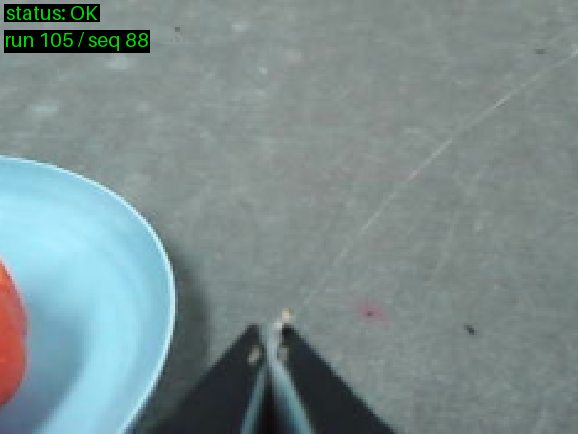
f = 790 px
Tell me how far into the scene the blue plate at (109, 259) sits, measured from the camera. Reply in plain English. Roughly 0.309 metres.
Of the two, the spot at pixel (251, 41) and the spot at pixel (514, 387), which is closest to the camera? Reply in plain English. It looks like the spot at pixel (514, 387) is nearer.
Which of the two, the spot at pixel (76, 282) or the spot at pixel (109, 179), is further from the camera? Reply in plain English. It's the spot at pixel (109, 179).
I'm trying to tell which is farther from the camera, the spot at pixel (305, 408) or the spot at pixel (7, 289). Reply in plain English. The spot at pixel (7, 289), by depth.
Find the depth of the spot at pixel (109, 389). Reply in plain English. It's roughly 0.268 metres from the lens.
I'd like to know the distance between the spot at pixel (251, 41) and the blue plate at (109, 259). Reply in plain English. 0.227 metres or so.
